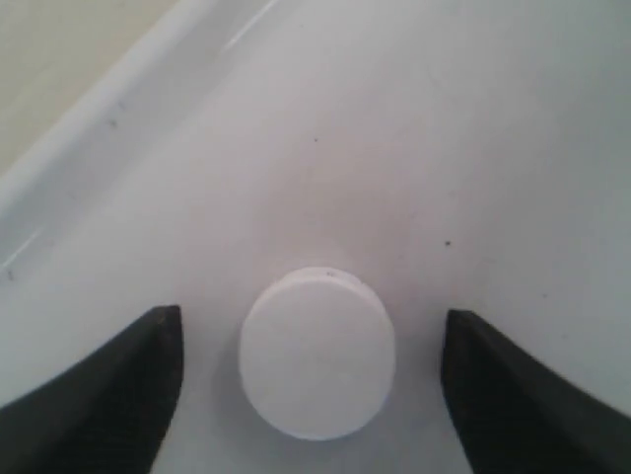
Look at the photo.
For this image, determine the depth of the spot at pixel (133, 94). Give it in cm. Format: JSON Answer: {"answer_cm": 12.2}
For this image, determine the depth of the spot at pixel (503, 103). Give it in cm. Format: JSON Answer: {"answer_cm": 12.3}
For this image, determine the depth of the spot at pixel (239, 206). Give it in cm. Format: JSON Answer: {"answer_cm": 12.5}
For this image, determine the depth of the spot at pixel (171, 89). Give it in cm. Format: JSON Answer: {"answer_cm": 12.4}
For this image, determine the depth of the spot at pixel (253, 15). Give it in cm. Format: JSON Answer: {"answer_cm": 12.4}
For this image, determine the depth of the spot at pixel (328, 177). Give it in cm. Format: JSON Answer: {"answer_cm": 12.4}
